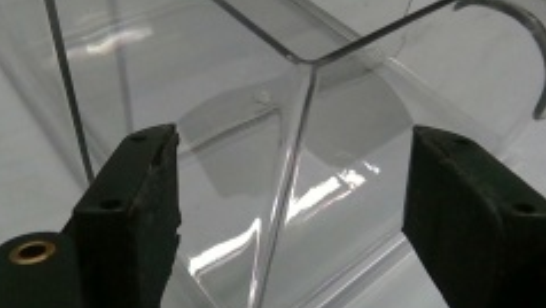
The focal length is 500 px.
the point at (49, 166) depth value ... 0.175m
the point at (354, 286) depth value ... 0.159m
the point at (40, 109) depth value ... 0.193m
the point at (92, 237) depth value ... 0.070m
